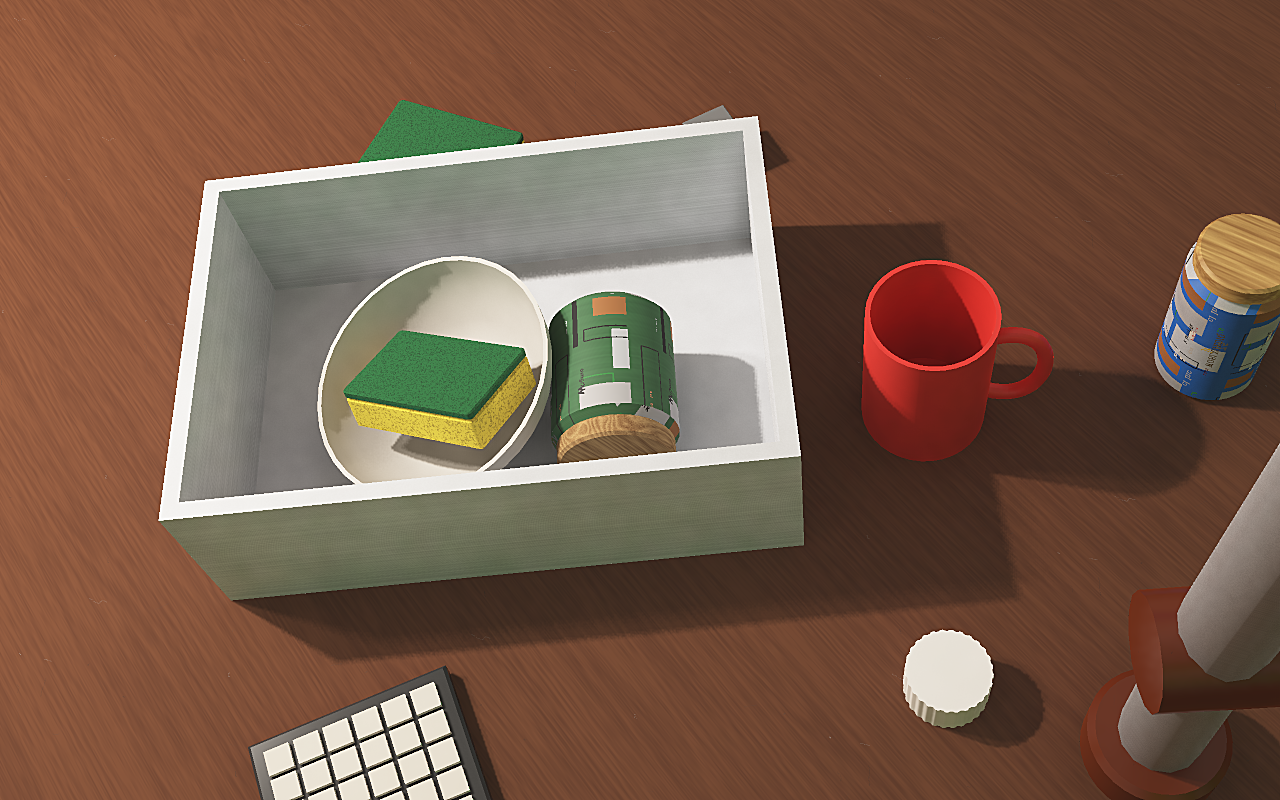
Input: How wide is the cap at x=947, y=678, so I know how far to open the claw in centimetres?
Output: Looks like 5.0 cm.
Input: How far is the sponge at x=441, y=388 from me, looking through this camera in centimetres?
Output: The depth is 92.2 cm.
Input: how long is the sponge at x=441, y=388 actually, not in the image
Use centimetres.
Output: 11.4 cm or so.
